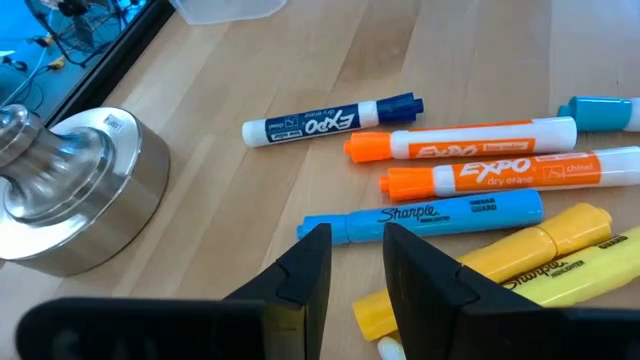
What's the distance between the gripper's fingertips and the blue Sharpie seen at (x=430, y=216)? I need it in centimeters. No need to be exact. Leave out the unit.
7
